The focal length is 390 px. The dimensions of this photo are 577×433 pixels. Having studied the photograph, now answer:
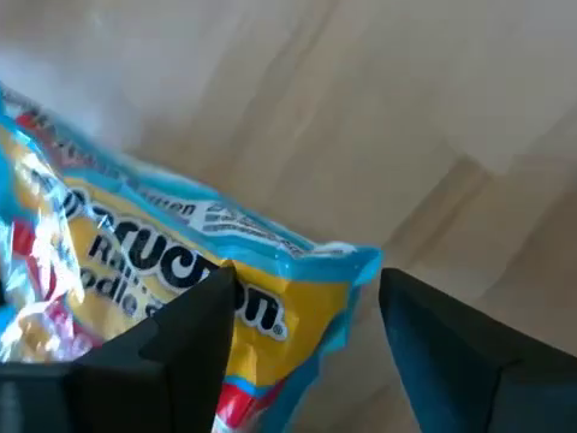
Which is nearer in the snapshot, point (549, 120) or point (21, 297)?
point (549, 120)

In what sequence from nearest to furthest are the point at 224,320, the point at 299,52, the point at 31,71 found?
the point at 224,320, the point at 299,52, the point at 31,71

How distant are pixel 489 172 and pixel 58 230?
0.413ft

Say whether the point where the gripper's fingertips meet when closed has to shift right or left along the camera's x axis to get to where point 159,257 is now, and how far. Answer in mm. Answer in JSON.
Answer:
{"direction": "left", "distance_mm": 42}

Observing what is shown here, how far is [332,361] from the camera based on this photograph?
0.142 meters

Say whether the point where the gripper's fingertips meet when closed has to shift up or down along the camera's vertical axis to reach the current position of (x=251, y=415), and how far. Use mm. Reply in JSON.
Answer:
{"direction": "down", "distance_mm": 36}

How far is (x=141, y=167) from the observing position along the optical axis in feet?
0.422

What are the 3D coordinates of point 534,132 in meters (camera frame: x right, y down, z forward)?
(0.064, -0.022, 0.103)

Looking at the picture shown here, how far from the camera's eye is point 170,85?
13.2 centimetres

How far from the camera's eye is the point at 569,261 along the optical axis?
0.358 feet

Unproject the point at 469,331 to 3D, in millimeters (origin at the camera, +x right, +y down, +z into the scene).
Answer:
(33, 21, 71)

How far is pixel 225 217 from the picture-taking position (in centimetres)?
11.1

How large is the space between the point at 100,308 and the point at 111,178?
0.039 metres

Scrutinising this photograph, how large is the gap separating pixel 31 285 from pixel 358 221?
111 mm

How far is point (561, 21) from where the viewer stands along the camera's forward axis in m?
0.095

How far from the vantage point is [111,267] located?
0.110 meters

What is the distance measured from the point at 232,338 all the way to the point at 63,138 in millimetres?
80

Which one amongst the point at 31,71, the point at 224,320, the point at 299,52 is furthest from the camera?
the point at 31,71

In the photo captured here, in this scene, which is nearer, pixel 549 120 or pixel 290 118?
pixel 549 120

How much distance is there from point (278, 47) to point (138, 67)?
0.169 ft

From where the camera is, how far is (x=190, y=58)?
0.415 ft

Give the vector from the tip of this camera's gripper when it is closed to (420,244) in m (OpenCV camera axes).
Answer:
(0.033, -0.011, 0.011)

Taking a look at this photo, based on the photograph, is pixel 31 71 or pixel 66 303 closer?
pixel 66 303

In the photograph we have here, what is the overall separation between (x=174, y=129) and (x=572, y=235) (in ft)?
0.413

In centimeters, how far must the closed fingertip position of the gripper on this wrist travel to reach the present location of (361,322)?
3.5

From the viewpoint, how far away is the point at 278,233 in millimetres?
115

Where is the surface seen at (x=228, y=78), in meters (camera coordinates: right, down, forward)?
(-0.019, -0.044, 0.125)
